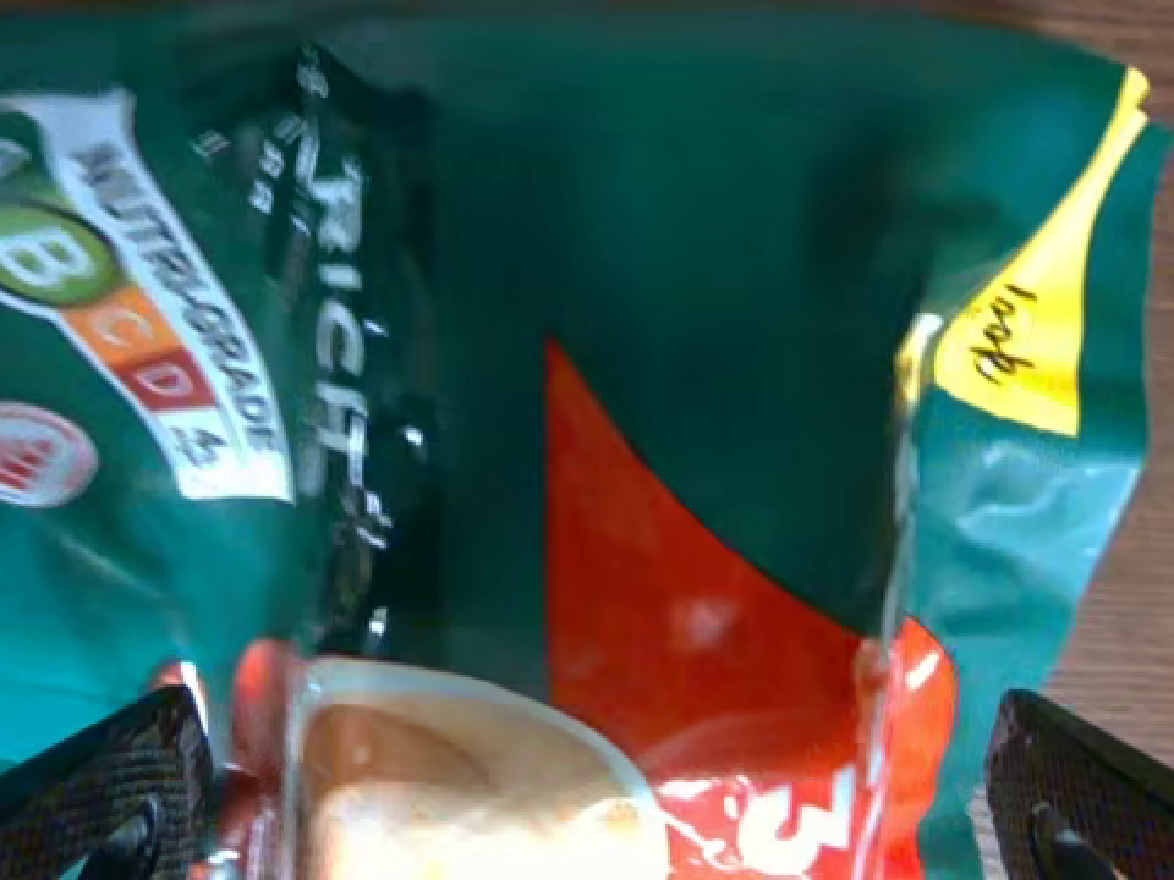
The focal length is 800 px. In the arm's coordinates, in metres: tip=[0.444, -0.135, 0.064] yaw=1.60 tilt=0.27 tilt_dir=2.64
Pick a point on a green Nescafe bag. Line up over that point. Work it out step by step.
Green Nescafe bag: at (527, 363)
Spot straight below the gripper: (597, 728)
Error right in the image ~ -0.009 m
Error up in the image ~ 0.045 m
Image right, in the arm's axes = (cos(yaw), sin(yaw)) = (cos(1.60), sin(1.60)) = (-0.029, 1.000)
Image up, in the arm's axes = (-sin(yaw), cos(yaw)) = (-1.000, -0.029)
Move = error right * image right + error up * image up = -0.009 * (-0.029, 1.000) + 0.045 * (-1.000, -0.029) = (-0.045, -0.010) m
Goal = tip + move = (0.444, -0.135) + (-0.045, -0.010) = (0.399, -0.145) m
Distance to move = sqrt((-0.045)**2 + (-0.010)**2) = 0.046 m
Lined up already (within 0.02 m)? 0.046 >= 0.02, so no
